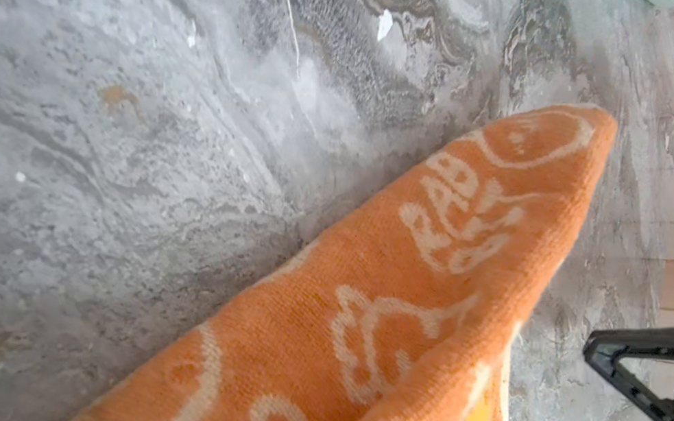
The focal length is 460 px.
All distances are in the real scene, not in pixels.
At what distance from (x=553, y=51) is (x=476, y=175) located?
0.553 feet

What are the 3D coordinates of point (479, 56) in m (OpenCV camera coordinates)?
(0.069, -0.067, 0.251)

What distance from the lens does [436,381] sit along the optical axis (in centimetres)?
11.8

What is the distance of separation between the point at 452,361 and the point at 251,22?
0.356ft

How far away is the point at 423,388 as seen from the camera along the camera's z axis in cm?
11.5

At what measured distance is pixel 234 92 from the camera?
140 mm

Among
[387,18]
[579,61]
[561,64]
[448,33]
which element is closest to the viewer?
[387,18]

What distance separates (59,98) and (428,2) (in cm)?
16.2

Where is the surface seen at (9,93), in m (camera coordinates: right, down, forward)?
(-0.069, -0.022, 0.097)

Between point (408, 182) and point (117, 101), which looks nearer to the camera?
point (117, 101)

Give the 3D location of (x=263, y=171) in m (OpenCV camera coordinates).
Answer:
(-0.024, -0.010, 0.147)

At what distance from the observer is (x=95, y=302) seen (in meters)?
0.11

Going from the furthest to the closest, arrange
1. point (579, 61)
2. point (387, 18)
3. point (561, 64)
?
point (579, 61), point (561, 64), point (387, 18)

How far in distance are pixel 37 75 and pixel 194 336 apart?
0.07 m

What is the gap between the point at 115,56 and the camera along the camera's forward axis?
115 mm

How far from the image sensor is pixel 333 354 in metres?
0.13

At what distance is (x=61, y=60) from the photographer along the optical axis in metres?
0.11

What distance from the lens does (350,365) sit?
0.13 m

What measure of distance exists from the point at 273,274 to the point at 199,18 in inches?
2.73

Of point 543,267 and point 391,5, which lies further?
point 391,5

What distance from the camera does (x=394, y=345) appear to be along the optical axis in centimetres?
13.9

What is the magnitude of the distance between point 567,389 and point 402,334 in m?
0.29
